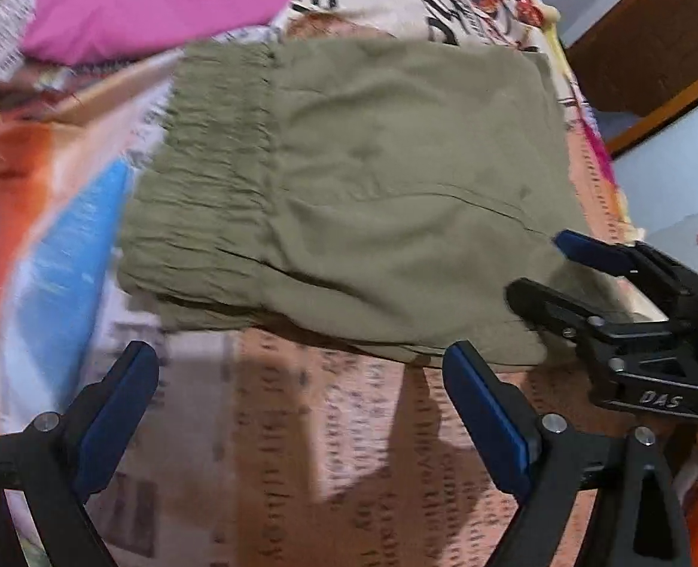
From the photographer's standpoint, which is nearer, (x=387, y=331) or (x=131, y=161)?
(x=387, y=331)

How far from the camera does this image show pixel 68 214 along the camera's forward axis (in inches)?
5.47

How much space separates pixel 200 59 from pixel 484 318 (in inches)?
7.54

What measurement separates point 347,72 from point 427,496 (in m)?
0.206

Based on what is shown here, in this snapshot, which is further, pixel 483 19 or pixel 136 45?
pixel 483 19

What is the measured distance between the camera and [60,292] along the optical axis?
0.125 m

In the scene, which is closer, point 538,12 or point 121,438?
point 121,438

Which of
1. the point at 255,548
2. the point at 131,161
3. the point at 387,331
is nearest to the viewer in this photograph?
the point at 255,548

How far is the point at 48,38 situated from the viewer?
163mm

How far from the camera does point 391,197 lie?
14.7 centimetres

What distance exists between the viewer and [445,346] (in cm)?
13.8

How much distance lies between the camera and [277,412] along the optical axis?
122 mm

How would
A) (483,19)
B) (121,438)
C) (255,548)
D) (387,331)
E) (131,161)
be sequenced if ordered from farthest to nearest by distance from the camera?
1. (483,19)
2. (131,161)
3. (387,331)
4. (255,548)
5. (121,438)

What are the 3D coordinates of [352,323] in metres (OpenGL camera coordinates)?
(0.001, -0.014, -0.130)

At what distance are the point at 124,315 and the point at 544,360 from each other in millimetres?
189

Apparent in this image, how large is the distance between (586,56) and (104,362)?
2584mm

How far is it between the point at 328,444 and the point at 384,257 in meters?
0.071

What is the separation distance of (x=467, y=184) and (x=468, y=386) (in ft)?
0.341

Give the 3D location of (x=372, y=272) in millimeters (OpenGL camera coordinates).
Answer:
(8, 4, -132)

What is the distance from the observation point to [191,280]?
0.395ft

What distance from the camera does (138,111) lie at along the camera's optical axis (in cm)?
20.0

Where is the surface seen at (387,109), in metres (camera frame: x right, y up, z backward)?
(0.022, 0.089, -0.175)

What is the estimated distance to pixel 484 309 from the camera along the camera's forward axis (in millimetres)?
153
